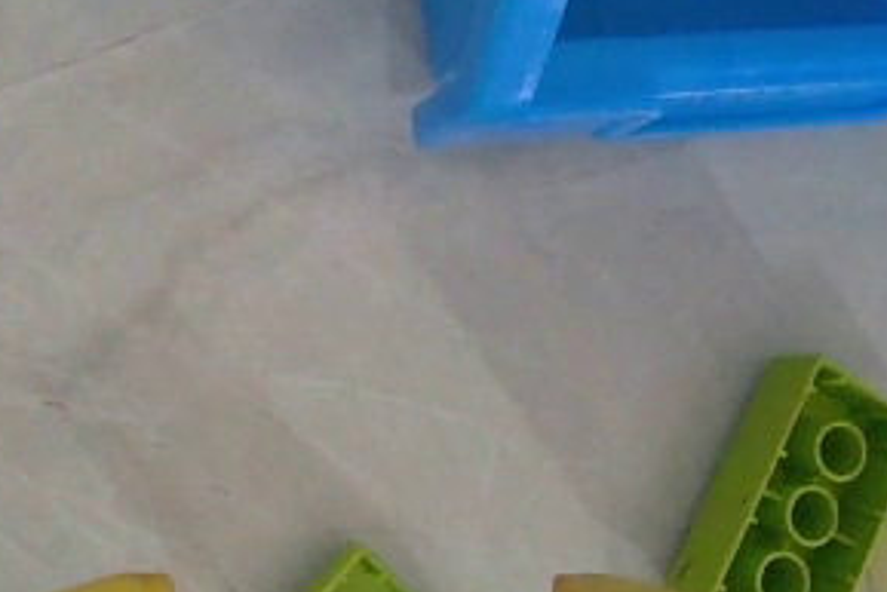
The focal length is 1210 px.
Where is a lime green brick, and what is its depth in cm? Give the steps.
Location: (790, 516)
Edge pixels: (724, 463), (879, 531)
Size in pixels = sqrt((879 - 724)^2 + (531 - 463)^2) = 169 px
Actual size: about 3.6 cm
Depth = focal length * actual size / size in pixels = 1210 * 3.6 / 169 = 25.8 cm
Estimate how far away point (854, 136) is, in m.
0.30
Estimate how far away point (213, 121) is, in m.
0.27
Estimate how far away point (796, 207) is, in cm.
29.7
